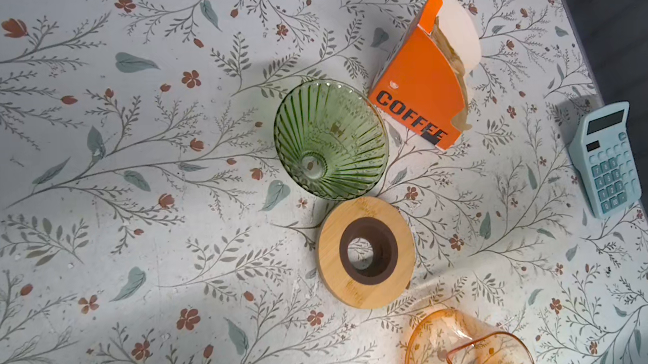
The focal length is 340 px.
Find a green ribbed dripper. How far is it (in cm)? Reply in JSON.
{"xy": [329, 127], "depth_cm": 31.2}
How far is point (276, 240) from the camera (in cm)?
31.4
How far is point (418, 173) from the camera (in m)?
0.39
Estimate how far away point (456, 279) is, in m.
0.38
